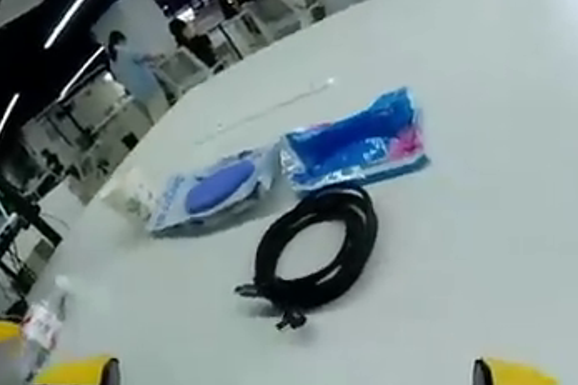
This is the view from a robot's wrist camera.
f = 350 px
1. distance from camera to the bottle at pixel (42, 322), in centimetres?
Roughly 37.9 cm.
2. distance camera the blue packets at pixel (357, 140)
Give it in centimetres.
Roughly 31.3 cm.
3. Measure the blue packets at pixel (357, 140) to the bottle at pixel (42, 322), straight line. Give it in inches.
Roughly 18.4 in.
